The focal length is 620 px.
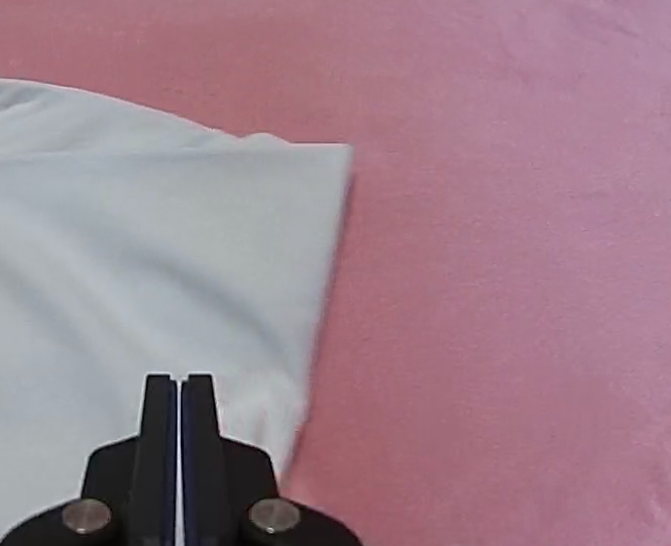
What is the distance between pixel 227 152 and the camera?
244 millimetres

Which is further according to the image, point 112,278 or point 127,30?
point 127,30

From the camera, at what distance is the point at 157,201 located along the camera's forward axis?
0.234m

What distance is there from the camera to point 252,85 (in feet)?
0.890

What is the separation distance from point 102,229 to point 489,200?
154mm

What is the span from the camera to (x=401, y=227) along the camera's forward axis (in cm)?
23.7

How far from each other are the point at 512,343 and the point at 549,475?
0.049 metres

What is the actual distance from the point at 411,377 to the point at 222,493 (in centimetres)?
13.4

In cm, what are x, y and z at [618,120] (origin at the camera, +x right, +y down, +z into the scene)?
(14.0, -6.8, 27.2)

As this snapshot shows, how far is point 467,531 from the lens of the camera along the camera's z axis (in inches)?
7.26

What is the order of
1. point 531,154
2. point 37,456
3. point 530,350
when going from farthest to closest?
point 531,154 > point 530,350 > point 37,456

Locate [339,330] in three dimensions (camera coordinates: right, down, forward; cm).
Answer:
(0.2, 2.0, 21.6)

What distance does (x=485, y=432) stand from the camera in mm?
200

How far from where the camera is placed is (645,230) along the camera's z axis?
241 mm

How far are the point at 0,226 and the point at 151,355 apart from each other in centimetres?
8.9

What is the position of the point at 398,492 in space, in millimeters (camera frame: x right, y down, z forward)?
(22, 69, 190)

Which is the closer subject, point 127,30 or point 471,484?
point 471,484

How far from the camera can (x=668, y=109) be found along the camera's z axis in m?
0.280

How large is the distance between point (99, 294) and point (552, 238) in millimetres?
175

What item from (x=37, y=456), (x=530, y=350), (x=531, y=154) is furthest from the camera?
(x=531, y=154)

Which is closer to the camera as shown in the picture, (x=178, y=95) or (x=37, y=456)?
(x=37, y=456)

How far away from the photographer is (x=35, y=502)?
17.5 cm
